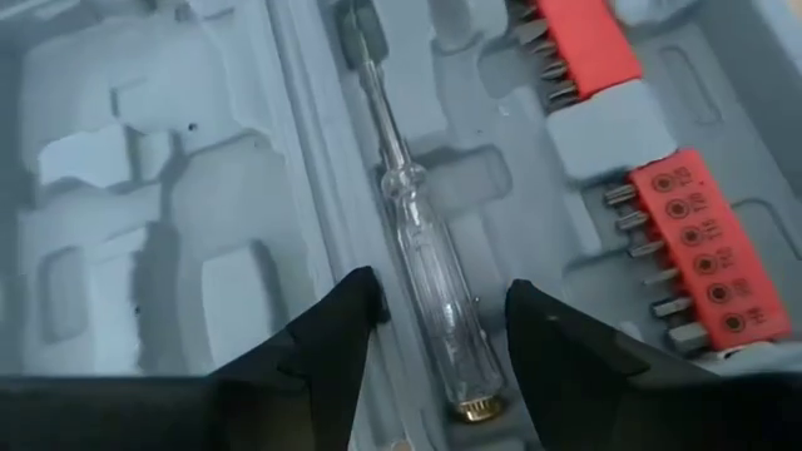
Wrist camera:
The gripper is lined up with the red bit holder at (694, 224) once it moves 6.4 cm to the right and 2.1 cm up.
